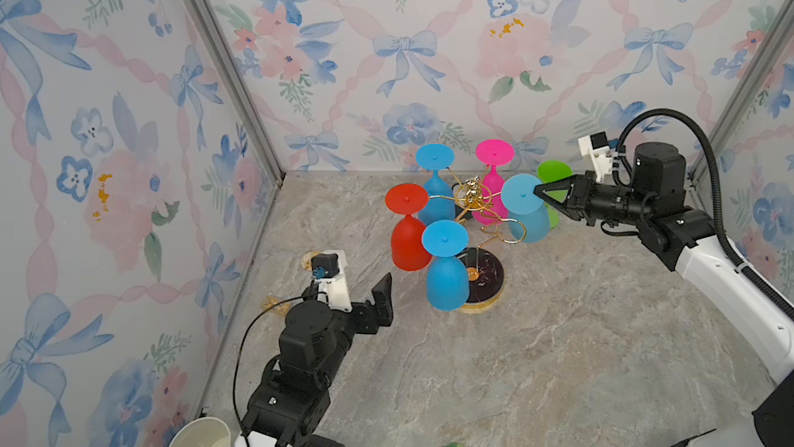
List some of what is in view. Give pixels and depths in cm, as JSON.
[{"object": "red wine glass", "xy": [406, 199], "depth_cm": 77.3}]
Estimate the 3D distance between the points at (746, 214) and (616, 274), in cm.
36.3
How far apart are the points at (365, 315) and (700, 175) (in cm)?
104.2
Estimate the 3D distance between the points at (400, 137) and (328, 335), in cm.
72.5
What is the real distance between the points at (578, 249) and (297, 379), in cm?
72.6
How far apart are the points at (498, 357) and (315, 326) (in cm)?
47.4
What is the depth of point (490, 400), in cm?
85.5
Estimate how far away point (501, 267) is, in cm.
102.5
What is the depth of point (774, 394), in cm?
45.4
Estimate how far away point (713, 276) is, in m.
0.530
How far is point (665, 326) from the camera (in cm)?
95.4
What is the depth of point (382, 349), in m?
0.919
